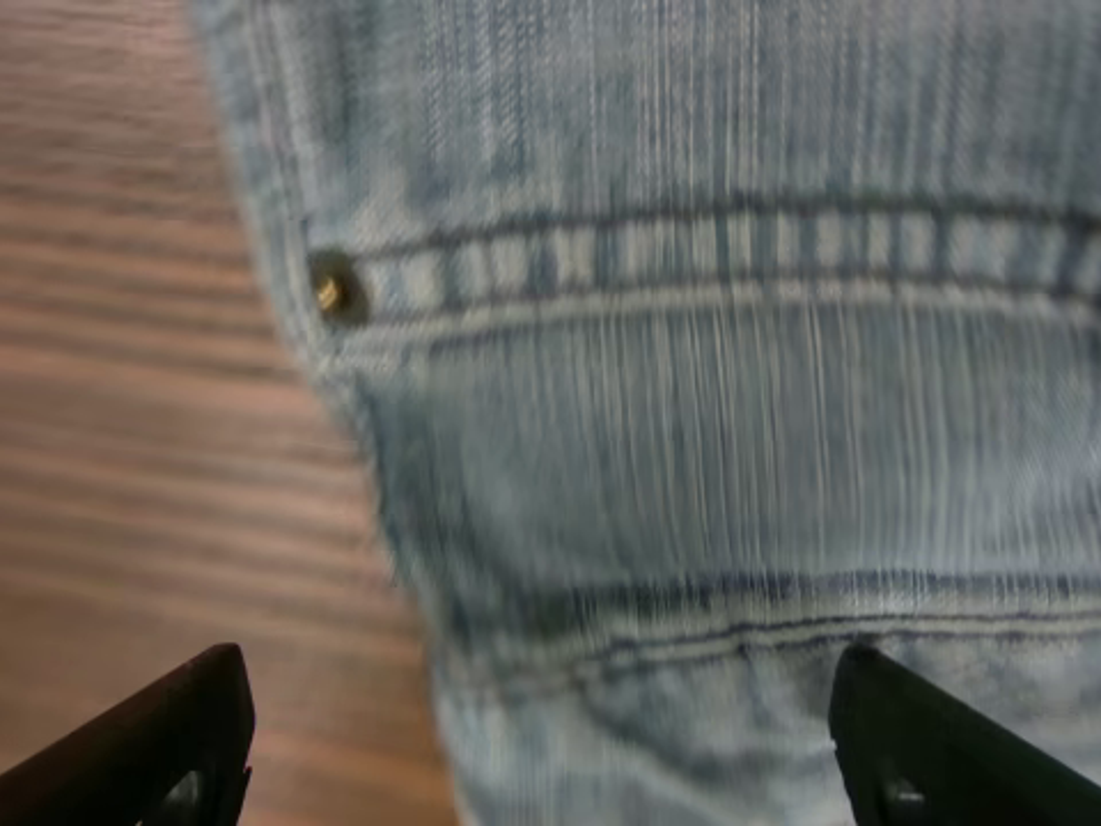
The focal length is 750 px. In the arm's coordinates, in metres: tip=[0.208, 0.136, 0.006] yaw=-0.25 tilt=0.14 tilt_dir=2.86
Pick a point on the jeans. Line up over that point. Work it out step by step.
Jeans: pixel (806, 375)
Spot straight below the gripper: (572, 601)
Offset right in the picture: about 0.028 m
Offset up in the picture: about 0.037 m
Picture right, in the arm's axes = (cos(yaw), sin(yaw)) = (cos(-0.25), sin(-0.25)) = (0.969, -0.247)
Picture up, in the arm's axes = (-sin(yaw), cos(yaw)) = (0.247, 0.969)
Move = offset right * picture right + offset up * picture up = 0.028 * (0.969, -0.247) + 0.037 * (0.247, 0.969) = (0.036, 0.029) m
Goal = tip + move = (0.208, 0.136) + (0.036, 0.029) = (0.244, 0.165) m
Distance to move = sqrt(0.036^2 + 0.029^2) = 0.046 m
Already lined up (within 0.02 m)? 0.046 >= 0.02, so no
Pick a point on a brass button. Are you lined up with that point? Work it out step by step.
Brass button: pixel (331, 265)
Spot straight below the gripper: (572, 601)
Offset right in the picture: about -0.032 m
Offset up in the picture: about 0.049 m
Picture right, in the arm's axes = (cos(yaw), sin(yaw)) = (cos(-0.25), sin(-0.25)) = (0.969, -0.247)
Picture up, in the arm's axes = (-sin(yaw), cos(yaw)) = (0.247, 0.969)
Move = offset right * picture right + offset up * picture up = -0.032 * (0.969, -0.247) + 0.049 * (0.247, 0.969) = (-0.019, 0.055) m
Goal = tip + move = (0.208, 0.136) + (-0.019, 0.055) = (0.189, 0.191) m
Distance to move = sqrt((-0.019)^2 + 0.055^2) = 0.058 m
Lined up (within 0.02 m)? 0.058 >= 0.02, so no
